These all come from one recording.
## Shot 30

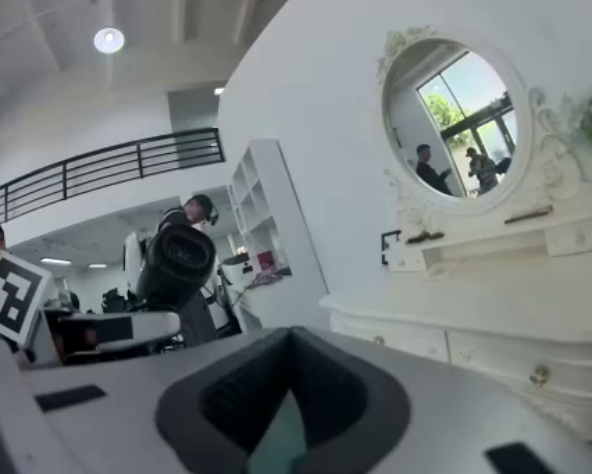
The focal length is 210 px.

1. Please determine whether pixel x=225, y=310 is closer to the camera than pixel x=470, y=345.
No
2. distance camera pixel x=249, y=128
Approx. 2.19 m
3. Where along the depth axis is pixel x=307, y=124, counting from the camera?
Approx. 1.26 m
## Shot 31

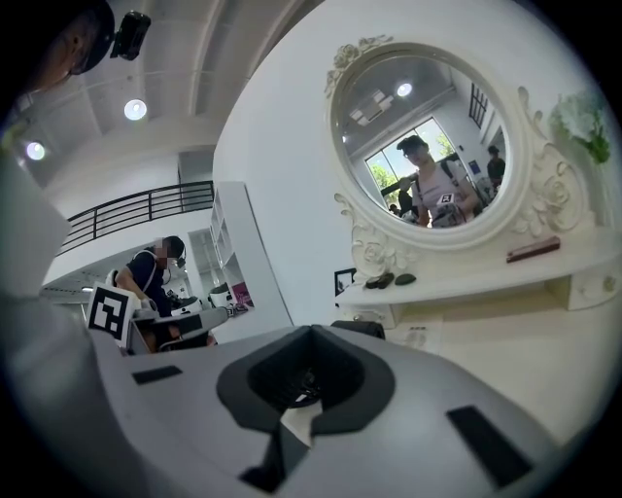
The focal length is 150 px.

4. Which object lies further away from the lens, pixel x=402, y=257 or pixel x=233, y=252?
Pixel x=233, y=252
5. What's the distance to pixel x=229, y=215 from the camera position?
Approx. 1.11 m
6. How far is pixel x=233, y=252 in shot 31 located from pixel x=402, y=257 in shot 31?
Approx. 1.15 m
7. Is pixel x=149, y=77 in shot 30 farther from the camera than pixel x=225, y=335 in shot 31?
Yes
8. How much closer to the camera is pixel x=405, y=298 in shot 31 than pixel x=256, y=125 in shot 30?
1.71 m
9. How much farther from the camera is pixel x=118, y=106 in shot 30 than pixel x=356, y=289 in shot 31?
2.67 m
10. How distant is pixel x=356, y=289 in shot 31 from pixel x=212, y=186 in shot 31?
Approx. 3.94 m
